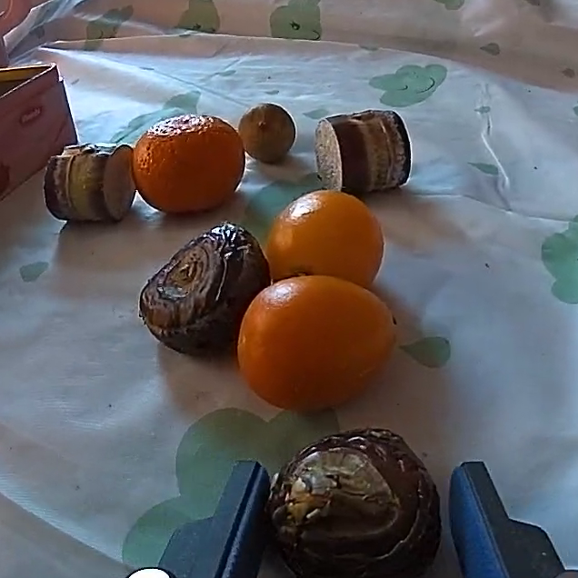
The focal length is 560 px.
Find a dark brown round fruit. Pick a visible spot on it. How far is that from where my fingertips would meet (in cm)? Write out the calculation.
Where the fingertips would meet: pixel (359, 485), depth: about 12.9 cm
Dark brown round fruit: pixel (356, 503), depth: about 10.2 cm
Forward = object depth - fingertip depth = 10.2 - 12.9 = -2.7 cm
Right of the fingertips: about -0.1 cm
Down from the fingertips: about -0.4 cm
Distance = sqrt(forward^2 + right^2 + down^2) = sqrt((-2.7)^2 + (-0.1)^2 + (-0.4)^2) = 2.7 cm
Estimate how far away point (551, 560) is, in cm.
8.6
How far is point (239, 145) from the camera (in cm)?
20.9
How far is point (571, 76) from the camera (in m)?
0.331
